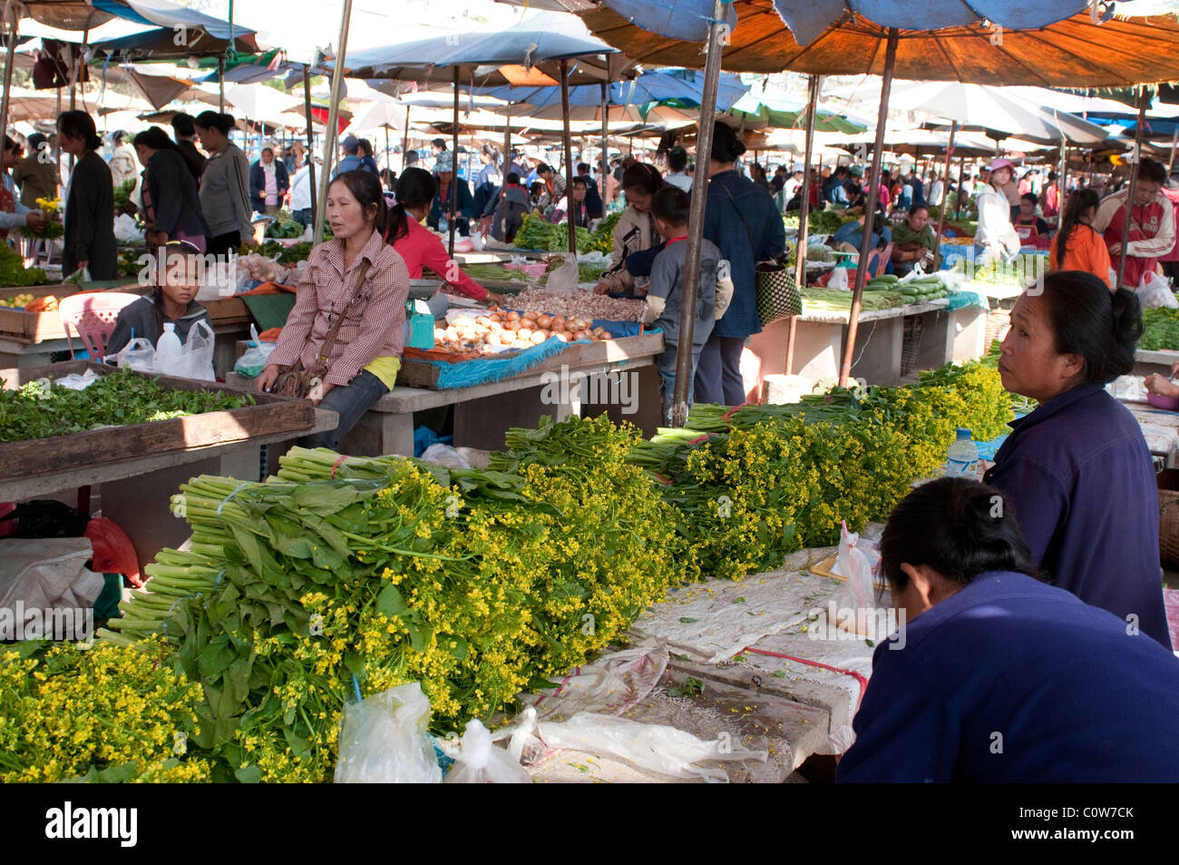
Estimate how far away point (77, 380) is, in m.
4.156
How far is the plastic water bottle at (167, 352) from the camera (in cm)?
458.6
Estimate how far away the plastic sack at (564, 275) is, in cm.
732.8
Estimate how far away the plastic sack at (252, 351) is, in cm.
507.8
